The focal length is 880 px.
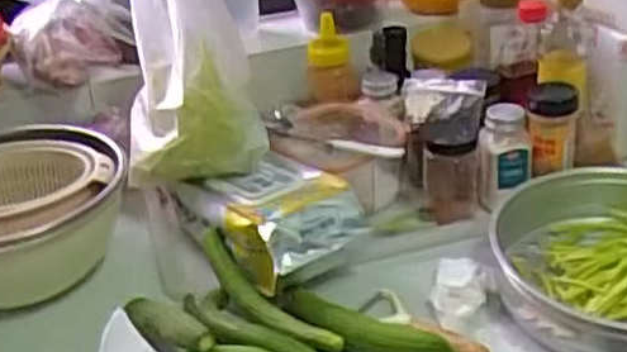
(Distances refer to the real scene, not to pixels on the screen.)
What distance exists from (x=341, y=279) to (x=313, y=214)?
10.9 centimetres

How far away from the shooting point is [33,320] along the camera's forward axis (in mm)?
909

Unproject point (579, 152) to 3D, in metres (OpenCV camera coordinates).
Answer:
(0.302, -0.027, 1.020)

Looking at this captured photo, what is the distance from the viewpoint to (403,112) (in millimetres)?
1059

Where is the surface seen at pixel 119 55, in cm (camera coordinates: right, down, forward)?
(-24.7, -15.4, 110.5)

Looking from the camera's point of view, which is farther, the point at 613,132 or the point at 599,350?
the point at 613,132

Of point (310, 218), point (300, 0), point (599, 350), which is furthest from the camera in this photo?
point (300, 0)

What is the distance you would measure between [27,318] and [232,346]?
0.880 feet

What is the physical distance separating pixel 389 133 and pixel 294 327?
285mm

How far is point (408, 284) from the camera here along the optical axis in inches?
36.96

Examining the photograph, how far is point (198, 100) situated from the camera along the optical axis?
901 mm

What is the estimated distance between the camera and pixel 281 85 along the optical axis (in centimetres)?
116.9

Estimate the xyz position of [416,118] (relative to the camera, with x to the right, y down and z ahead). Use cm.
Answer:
(11.9, -6.7, 103.1)

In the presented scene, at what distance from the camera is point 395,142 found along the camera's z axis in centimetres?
101.0

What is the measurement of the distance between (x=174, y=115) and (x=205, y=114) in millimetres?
36

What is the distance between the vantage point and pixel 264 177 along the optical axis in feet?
2.99

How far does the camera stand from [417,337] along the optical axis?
804mm

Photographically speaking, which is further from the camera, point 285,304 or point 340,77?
point 340,77

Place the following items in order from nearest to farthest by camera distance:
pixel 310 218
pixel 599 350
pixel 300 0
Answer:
pixel 599 350
pixel 310 218
pixel 300 0

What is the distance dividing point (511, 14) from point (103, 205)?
0.54 metres

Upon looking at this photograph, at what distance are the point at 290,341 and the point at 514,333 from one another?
20.9cm

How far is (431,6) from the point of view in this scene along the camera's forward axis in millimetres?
1279

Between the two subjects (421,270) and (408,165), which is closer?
(421,270)
